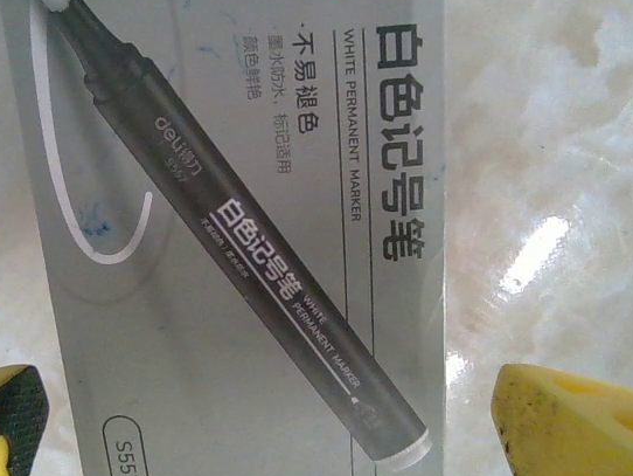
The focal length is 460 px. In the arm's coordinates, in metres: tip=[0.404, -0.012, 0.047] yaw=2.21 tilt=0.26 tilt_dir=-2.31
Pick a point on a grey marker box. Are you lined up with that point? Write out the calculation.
Grey marker box: pixel (244, 222)
Where the gripper would land: (270, 379)
Error right in the image ≈ -0.005 m
Error up in the image ≈ 0.034 m
Image right, in the arm's axes = (cos(yaw), sin(yaw)) = (cos(2.21), sin(2.21)) = (-0.597, 0.803)
Image up, in the arm's axes = (-sin(yaw), cos(yaw)) = (-0.803, -0.597)
Move = error right · image right + error up · image up = -0.005 · (-0.597, 0.803) + 0.034 · (-0.803, -0.597) = (-0.024, -0.024) m
New position = tip + move = (0.404, -0.012) + (-0.024, -0.024) = (0.380, -0.036) m
Distance to move = √((-0.024)² + (-0.024)²) = 0.034 m
Lined up (within 0.02 m)? 0.034 ≥ 0.02, so no
